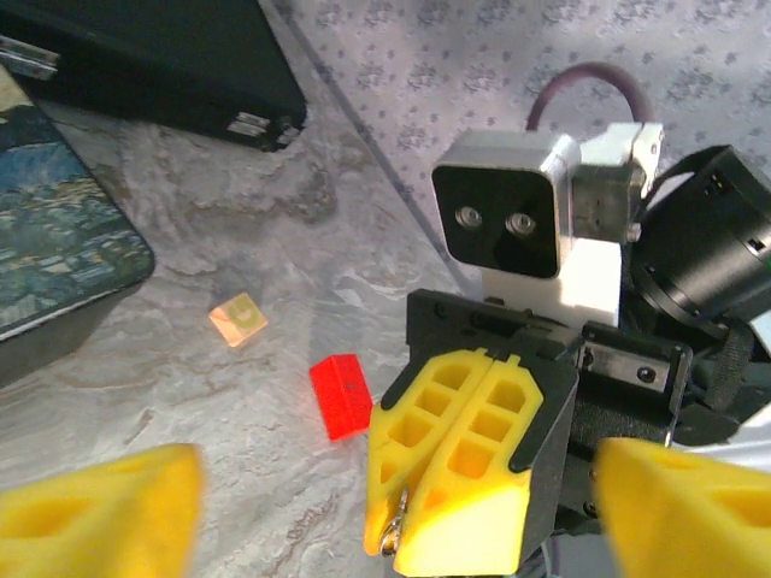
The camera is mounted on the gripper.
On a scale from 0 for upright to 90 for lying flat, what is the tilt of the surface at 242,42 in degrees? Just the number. 89
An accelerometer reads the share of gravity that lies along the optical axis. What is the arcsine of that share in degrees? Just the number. 31
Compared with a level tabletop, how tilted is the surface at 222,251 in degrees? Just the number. 0
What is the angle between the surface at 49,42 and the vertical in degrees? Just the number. 2
